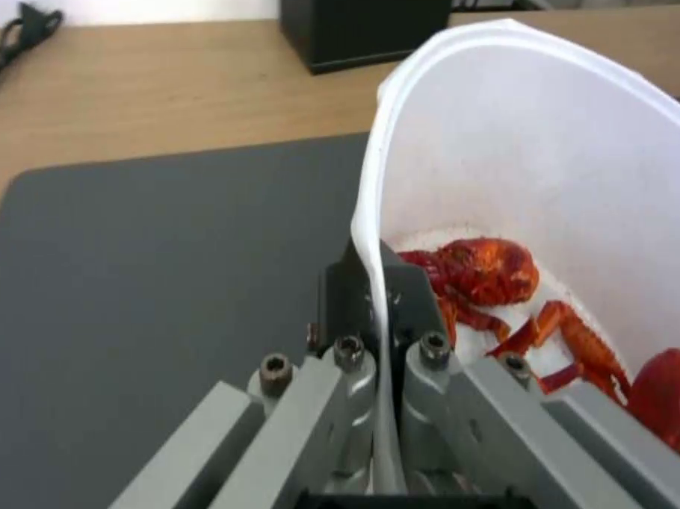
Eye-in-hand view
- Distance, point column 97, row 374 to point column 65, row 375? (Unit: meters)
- 0.018 meters.
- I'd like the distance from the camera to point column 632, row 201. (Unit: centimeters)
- 20.0 centimeters.
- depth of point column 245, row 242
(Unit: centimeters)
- 27.8 centimeters.
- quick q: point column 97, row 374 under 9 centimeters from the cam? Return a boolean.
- False
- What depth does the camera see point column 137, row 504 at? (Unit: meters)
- 0.060 meters.
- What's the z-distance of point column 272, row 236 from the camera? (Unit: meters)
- 0.285 meters.
